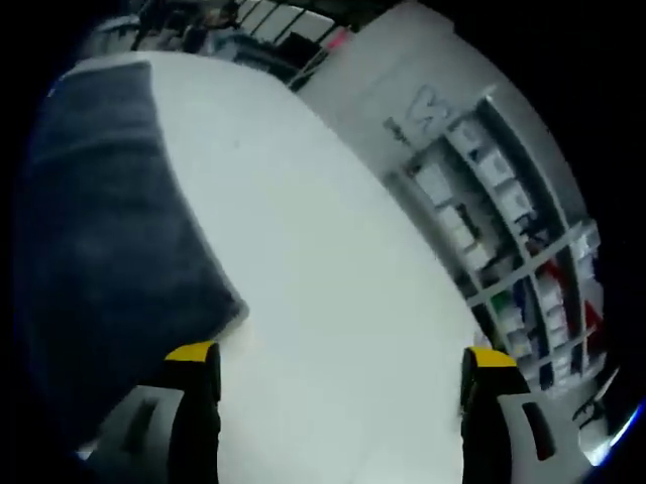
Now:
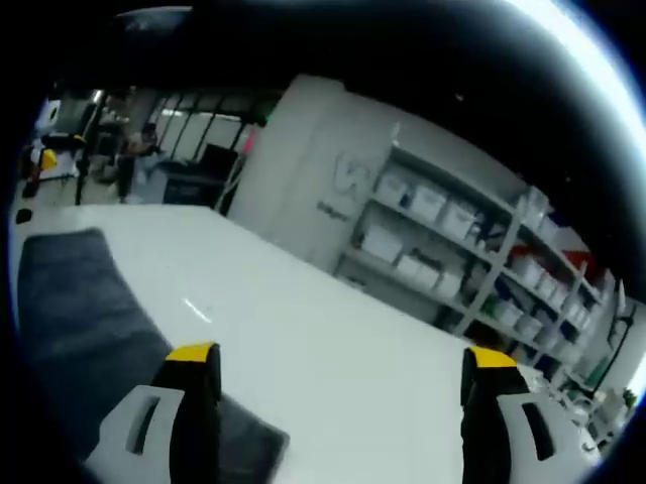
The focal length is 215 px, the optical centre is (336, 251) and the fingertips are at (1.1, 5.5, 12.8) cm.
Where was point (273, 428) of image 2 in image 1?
[235, 293]
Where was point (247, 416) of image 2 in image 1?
[210, 267]
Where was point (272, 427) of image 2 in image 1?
[234, 291]
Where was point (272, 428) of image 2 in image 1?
[234, 293]
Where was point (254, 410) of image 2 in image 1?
[224, 266]
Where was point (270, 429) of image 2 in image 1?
[230, 294]
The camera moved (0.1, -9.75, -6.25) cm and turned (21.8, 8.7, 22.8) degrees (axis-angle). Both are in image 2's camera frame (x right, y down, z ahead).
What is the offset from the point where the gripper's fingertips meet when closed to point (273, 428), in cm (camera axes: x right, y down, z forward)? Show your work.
Match in image 1: (235, 293)
Lens distortion: too large to triangulate
Estimated depth: about 21.5 cm
Right of the camera: about -8.8 cm
Down from the camera: about 24.8 cm
Offset = (right, down, depth) - fingertips = (-8.8, 24.8, 21.5) - (1.1, 5.5, 12.8) = (-9.9, 19.3, 8.7) cm
Between the fingers? no
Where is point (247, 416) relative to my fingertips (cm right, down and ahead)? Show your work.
Match in image 1: (210, 267)
Lens distortion: too large to triangulate
Estimated depth: about 21.3 cm
Right of the camera: about -12.3 cm
Down from the camera: about 23.0 cm
Offset = (right, down, depth) - fingertips = (-12.3, 23.0, 21.3) - (1.1, 5.5, 12.8) = (-13.4, 17.5, 8.5) cm
Between the fingers? no
